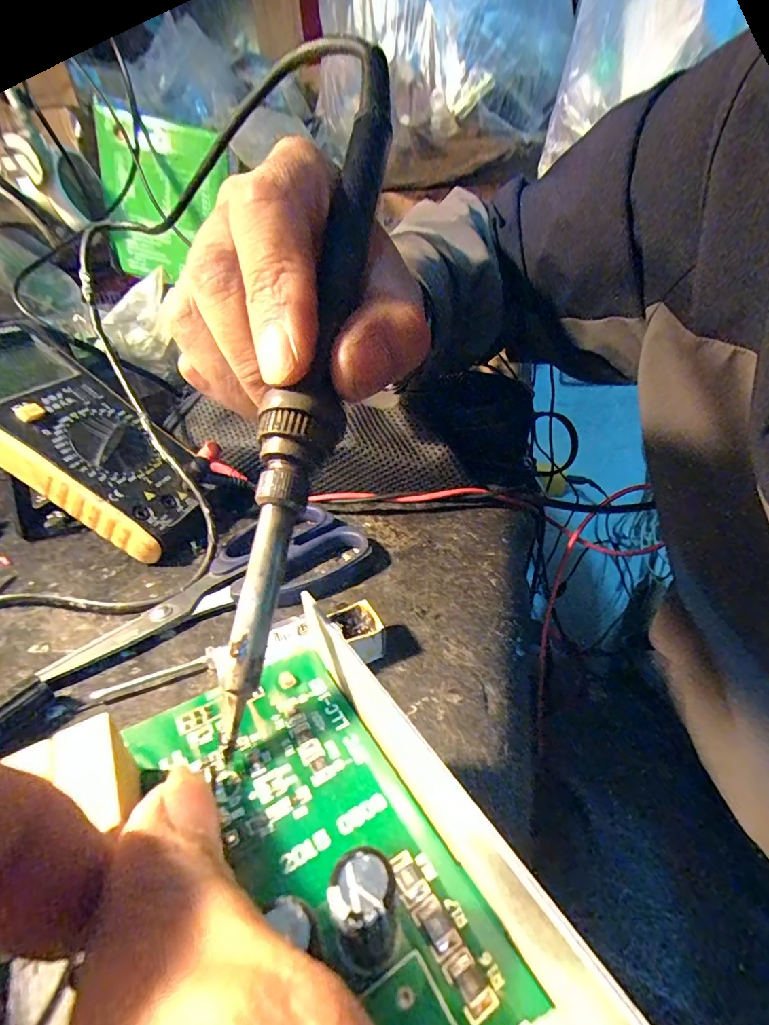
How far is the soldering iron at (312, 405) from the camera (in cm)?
12.5
